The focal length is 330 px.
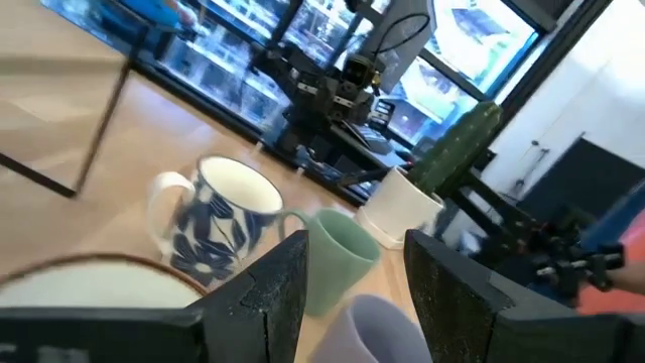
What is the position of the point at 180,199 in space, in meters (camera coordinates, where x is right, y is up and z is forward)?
(-0.120, -0.012, 0.270)

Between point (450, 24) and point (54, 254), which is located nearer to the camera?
point (54, 254)

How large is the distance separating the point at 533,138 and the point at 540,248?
2.570 meters

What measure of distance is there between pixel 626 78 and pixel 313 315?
3.499 meters

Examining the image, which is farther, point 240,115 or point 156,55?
point 156,55

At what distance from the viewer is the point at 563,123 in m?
2.811

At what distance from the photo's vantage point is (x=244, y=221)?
10.45 inches

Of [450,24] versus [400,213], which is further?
[450,24]

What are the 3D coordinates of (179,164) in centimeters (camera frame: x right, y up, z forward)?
(-21.6, 3.0, 48.2)

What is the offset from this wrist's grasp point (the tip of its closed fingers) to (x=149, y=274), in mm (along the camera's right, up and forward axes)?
(-91, -22, 39)

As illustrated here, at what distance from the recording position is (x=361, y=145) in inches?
46.64

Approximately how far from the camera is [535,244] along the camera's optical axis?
0.804 metres

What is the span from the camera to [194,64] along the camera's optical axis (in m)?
3.176

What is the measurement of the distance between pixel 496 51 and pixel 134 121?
11.347 ft

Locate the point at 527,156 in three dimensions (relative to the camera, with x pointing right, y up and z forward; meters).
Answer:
(1.830, 0.254, 2.930)

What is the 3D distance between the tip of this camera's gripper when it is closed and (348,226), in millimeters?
299

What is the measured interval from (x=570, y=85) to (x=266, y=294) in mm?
3563

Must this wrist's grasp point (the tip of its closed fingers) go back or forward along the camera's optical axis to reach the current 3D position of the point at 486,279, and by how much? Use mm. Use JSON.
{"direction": "back", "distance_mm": 39}

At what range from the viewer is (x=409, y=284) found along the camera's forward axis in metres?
0.100

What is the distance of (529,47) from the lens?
9.952 feet

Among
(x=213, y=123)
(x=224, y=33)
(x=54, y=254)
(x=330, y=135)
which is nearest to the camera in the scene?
(x=54, y=254)

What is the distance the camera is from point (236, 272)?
12.68 inches

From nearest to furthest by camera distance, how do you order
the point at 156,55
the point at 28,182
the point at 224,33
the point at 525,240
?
the point at 28,182 → the point at 525,240 → the point at 156,55 → the point at 224,33

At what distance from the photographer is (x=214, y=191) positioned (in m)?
0.257

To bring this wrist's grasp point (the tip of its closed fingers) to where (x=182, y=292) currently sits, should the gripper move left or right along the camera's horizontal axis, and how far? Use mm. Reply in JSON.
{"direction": "left", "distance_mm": 78}

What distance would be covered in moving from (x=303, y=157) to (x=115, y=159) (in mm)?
452

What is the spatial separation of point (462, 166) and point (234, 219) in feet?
1.971
